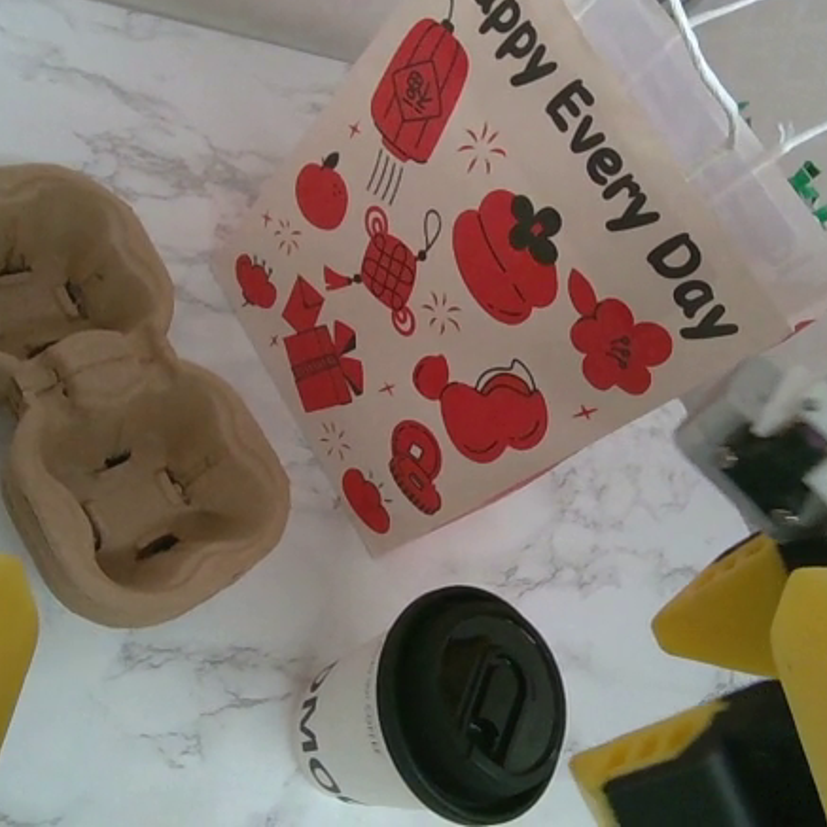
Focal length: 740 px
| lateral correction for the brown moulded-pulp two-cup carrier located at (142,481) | 12.5 cm left |
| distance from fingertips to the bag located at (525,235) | 23.8 cm |
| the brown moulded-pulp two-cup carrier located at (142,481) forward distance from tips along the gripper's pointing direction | 20.5 cm |
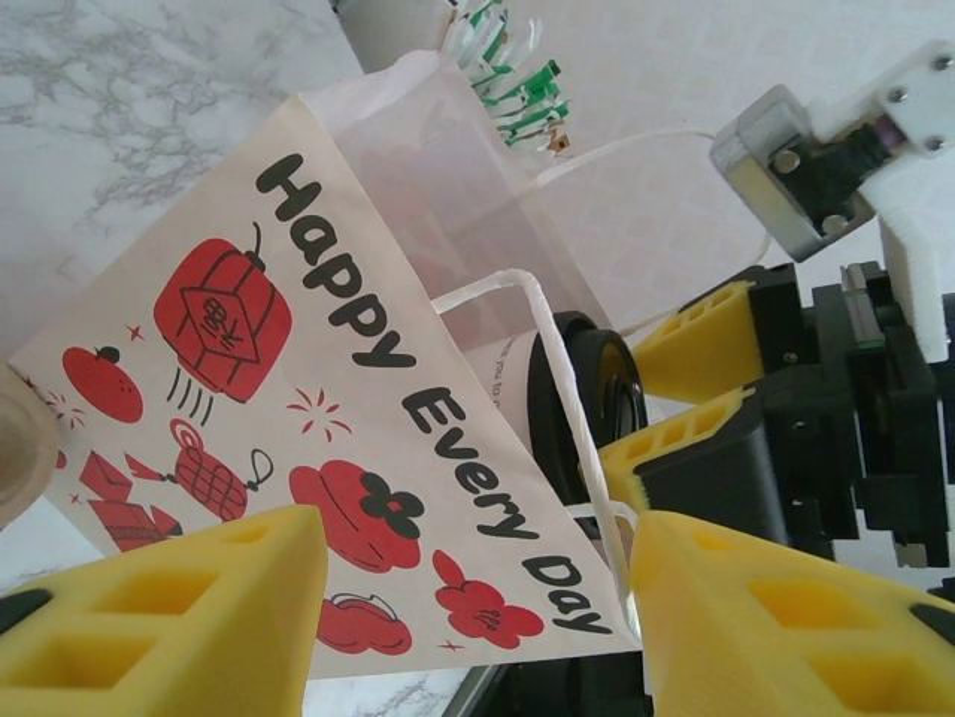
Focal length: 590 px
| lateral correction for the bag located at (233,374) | 8.6 cm left |
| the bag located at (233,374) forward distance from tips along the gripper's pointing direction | 10.1 cm |
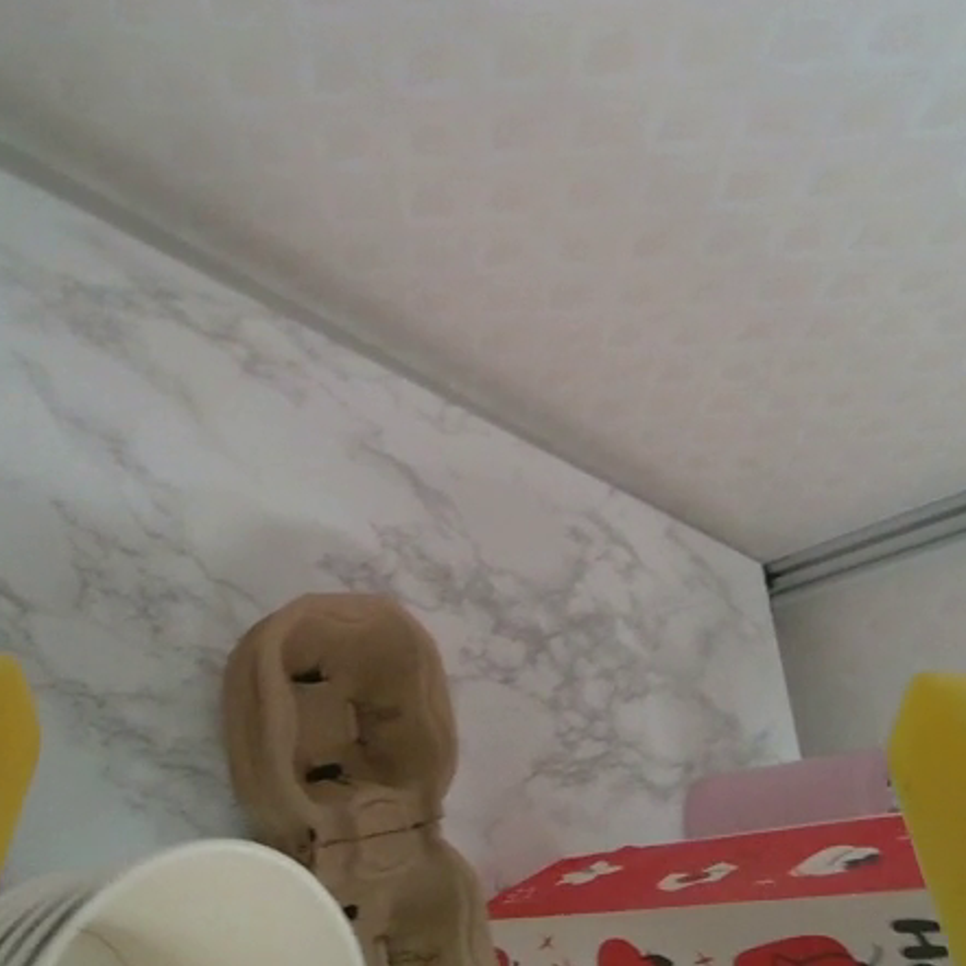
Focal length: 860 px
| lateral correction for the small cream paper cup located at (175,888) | 7.2 cm left |
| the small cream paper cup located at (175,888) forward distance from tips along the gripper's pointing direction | 5.9 cm |
